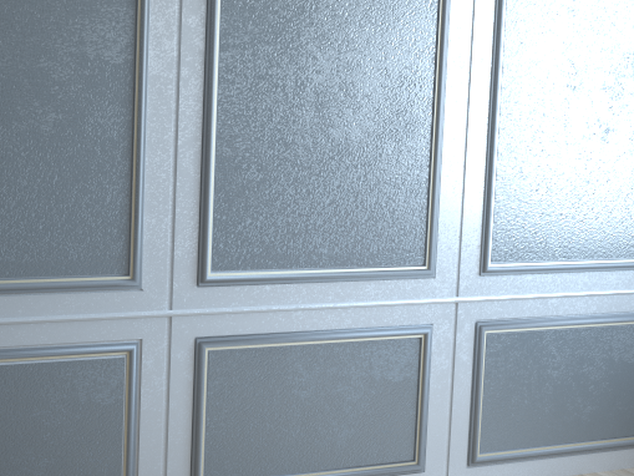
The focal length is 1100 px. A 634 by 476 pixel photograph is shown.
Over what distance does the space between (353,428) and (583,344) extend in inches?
37.6

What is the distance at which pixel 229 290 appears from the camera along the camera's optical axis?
3.38 metres

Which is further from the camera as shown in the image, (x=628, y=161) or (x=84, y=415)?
(x=628, y=161)

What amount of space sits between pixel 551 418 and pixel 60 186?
198cm

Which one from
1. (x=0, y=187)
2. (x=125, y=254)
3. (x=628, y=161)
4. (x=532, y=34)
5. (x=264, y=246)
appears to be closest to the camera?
(x=0, y=187)

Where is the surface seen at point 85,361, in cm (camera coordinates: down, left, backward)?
(36, 67, -318)

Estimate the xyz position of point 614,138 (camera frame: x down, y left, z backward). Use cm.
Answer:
(-35, -104, -401)

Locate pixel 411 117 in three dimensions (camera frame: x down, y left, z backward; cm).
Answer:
(-39, -30, -360)

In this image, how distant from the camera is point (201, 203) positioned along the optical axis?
329 centimetres

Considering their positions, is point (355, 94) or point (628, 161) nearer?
point (355, 94)

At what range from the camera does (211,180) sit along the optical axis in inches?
129

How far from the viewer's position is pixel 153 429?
3.32 meters

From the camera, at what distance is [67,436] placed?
10.5 feet

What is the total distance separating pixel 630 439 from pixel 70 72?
249 centimetres

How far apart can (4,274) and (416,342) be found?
1408 mm

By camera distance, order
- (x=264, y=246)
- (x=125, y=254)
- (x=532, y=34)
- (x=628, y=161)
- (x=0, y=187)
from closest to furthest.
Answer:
(x=0, y=187) → (x=125, y=254) → (x=264, y=246) → (x=532, y=34) → (x=628, y=161)

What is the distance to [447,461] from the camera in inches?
152

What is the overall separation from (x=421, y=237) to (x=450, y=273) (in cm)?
17

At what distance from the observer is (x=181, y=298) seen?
3.30 meters

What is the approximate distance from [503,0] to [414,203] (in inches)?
28.9

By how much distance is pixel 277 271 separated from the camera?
3439 millimetres

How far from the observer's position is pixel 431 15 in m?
3.59

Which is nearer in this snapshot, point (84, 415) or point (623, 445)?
point (84, 415)
